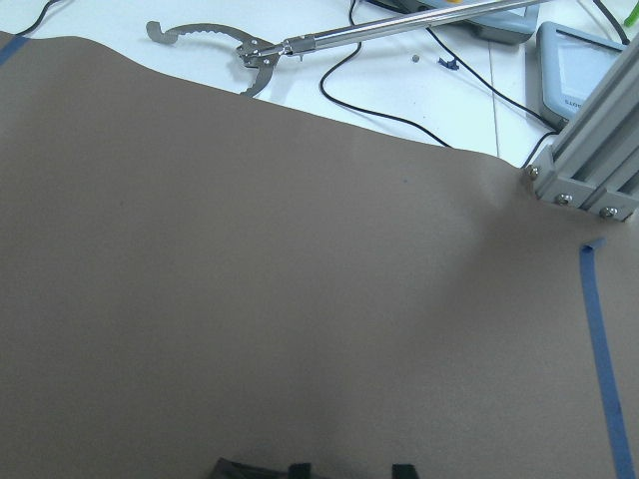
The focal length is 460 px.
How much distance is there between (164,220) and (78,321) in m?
0.070

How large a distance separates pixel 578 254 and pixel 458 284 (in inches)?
3.62

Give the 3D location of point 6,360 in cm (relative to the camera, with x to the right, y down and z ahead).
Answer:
(-13.6, 5.1, 20.0)

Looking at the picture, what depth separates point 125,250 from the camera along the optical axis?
24.2 cm

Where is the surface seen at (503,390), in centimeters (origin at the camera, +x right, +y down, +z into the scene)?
(9.3, 7.5, 23.5)

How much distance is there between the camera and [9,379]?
0.196m

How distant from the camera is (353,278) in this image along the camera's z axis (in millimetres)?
257

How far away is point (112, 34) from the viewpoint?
0.510 metres

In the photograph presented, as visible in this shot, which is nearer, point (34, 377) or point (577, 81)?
point (34, 377)

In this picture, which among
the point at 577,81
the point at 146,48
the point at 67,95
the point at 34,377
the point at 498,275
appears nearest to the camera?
the point at 34,377

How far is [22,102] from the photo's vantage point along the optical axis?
0.288 meters

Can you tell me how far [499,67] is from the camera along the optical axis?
0.619 m

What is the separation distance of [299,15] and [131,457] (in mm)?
566

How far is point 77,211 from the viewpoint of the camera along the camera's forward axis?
0.251 meters

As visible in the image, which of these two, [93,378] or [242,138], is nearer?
[93,378]

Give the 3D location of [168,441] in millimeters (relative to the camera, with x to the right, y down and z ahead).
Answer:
(-63, 83, 194)

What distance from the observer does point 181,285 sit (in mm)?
236

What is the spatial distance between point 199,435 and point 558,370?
18.6 cm

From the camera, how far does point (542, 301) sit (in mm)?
271

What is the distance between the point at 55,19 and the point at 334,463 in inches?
21.50

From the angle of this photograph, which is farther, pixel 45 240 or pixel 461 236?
pixel 461 236

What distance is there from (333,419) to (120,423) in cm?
9.2

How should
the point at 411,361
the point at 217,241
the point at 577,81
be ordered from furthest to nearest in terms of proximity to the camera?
the point at 577,81 → the point at 217,241 → the point at 411,361
